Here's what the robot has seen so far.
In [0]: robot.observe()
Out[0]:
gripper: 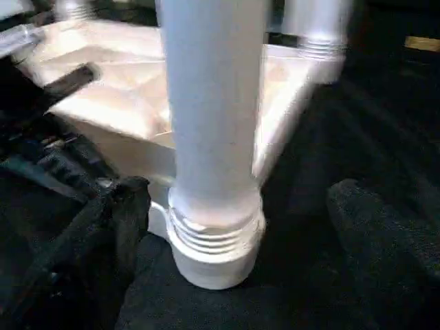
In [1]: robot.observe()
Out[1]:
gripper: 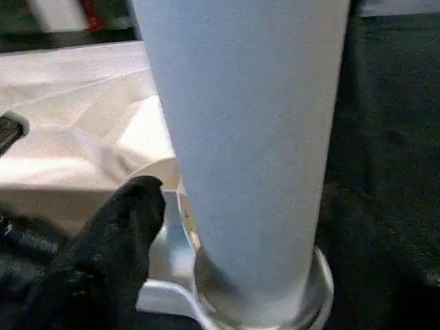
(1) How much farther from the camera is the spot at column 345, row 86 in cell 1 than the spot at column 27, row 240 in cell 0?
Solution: 4.0 inches
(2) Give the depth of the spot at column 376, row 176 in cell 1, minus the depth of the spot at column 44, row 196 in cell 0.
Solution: -1.4 inches
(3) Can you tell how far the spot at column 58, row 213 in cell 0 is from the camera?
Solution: 8.4 inches
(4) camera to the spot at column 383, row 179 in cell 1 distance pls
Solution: 7.5 inches
